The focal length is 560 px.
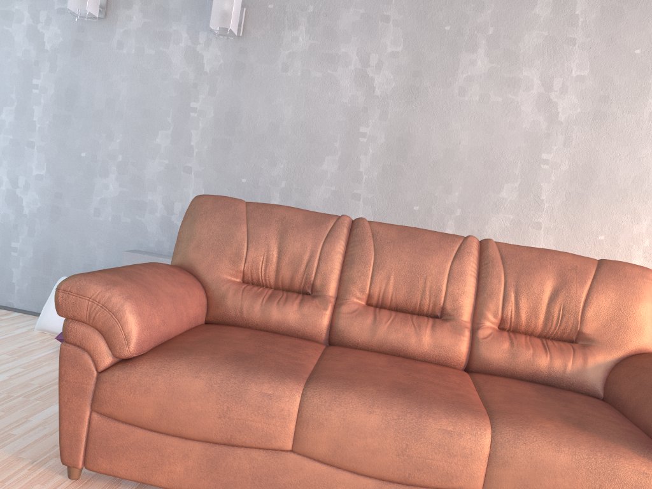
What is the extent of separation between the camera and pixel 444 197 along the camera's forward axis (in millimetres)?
3296

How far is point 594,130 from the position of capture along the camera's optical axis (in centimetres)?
318

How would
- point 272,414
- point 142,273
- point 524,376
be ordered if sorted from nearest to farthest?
point 272,414 < point 142,273 < point 524,376

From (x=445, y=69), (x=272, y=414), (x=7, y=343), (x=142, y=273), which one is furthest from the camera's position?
(x=445, y=69)

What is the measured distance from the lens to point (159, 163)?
11.5ft

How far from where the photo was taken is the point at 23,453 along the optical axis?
1902 millimetres

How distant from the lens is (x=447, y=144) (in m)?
3.28

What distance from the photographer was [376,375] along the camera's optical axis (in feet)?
6.14

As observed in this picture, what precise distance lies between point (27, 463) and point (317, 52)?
8.41 ft

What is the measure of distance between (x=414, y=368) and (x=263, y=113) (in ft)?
6.46

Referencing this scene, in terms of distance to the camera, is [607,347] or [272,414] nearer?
[272,414]

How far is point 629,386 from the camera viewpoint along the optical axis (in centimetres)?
199

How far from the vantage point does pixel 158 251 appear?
3.52 meters

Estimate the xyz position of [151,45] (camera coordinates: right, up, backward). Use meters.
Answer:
(-1.08, 1.22, -3.47)

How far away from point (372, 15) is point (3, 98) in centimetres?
238

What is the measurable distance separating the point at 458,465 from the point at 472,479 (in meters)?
0.06

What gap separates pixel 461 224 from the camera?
10.8ft

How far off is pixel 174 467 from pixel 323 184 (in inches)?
79.1

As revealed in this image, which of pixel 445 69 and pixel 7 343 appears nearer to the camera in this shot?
pixel 7 343

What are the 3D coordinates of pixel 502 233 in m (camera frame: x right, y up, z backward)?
(1.02, 0.06, -3.26)

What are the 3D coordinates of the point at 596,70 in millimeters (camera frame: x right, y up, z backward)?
(1518, 972, -3164)

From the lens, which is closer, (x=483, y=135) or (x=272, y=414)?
(x=272, y=414)

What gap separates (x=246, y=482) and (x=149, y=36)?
110 inches
